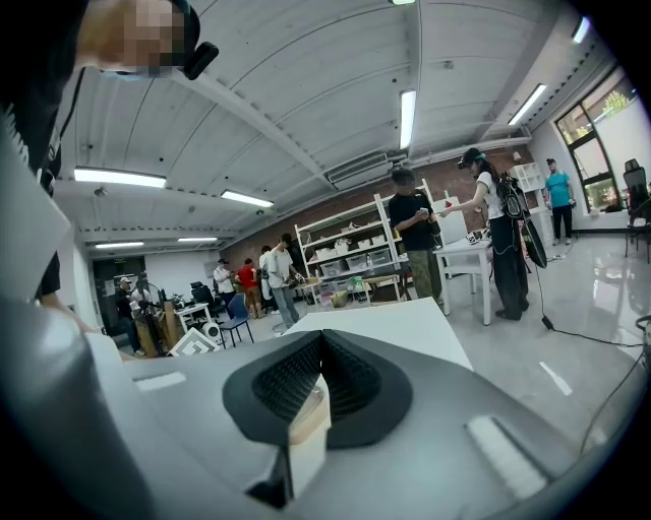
Measure the straight-line distance from the surface at (276, 178) to the surface at (458, 235).
Answer: Roughly 12.1 feet.
Range to the surface at (349, 147)?
Answer: Its depth is about 8.0 feet.
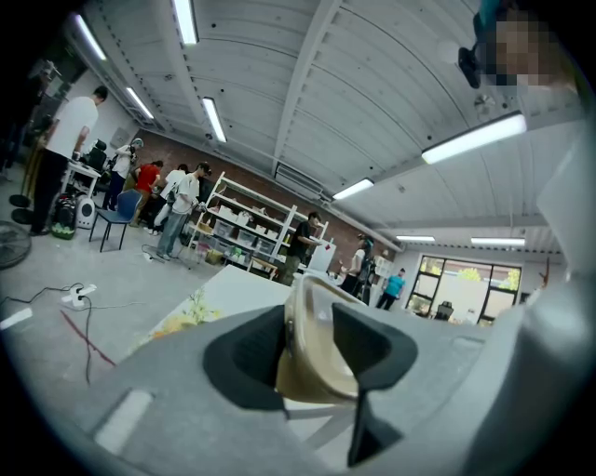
Measure the straight-line distance from the surface at (181, 281) to the surface at (240, 147).
Answer: Roughly 11.0 feet.
Range to the surface at (201, 191)?
Answer: Its depth is about 10.3 feet.
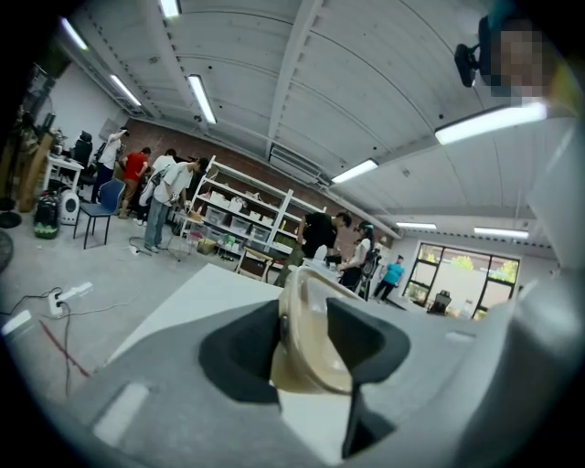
Measure the straight-line distance from the surface at (279, 195) to the surface at (311, 222).
Answer: Roughly 5.1 feet.
Range to the surface at (279, 195)?
Answer: Its depth is about 10.8 feet.
